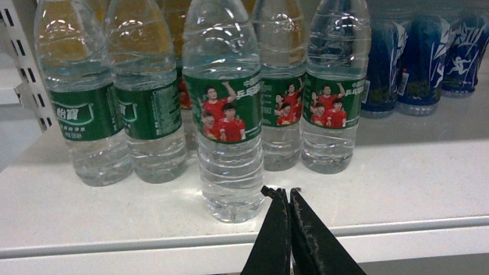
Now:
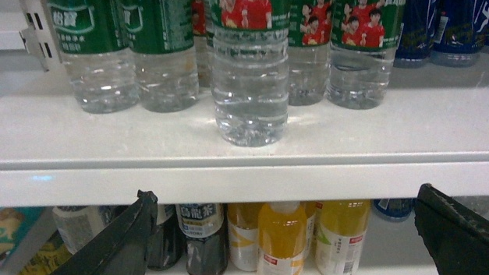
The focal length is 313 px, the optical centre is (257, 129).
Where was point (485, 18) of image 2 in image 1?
[440, 75]
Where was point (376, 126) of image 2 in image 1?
[342, 194]
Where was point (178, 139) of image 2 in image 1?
[171, 216]
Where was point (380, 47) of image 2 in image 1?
[344, 127]
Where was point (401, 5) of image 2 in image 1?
[359, 93]
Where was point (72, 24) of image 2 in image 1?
[74, 118]
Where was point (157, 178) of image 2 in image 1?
[154, 258]
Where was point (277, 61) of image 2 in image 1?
[251, 161]
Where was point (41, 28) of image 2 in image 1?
[34, 81]
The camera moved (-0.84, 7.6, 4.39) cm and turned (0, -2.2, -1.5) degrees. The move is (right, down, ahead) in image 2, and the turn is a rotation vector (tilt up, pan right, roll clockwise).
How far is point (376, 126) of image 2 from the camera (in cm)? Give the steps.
In image 1: (342, 194)
Lens distortion: small
Without the rotation = (342, 194) rotated by (0, 2.2, 1.5) degrees = (353, 197)
Parallax in y = 197 − 126 = 71 px
Pixels from centre = 197 − 129 = 68 px
Depth = (focal length × move down − pixels from centre × move ahead) / parallax = (313 × 7.6 − 68 × 4.39) / 71 = (2378.8 − 298.52) / 71 = 2080.28 / 71 = 29.3 cm
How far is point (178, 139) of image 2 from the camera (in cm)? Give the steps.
In image 1: (171, 216)
Lens distortion: small
Without the rotation = (171, 216) rotated by (0, 2.2, 1.5) degrees = (182, 213)
Parallax in y = 213 − 139 = 74 px
Pixels from centre = 213 − 129 = 84 px
Depth = (focal length × move down − pixels from centre × move ahead) / parallax = (313 × 7.6 − 84 × 4.39) / 74 = (2378.8 − 368.76) / 74 = 2010.04 / 74 = 27.2 cm
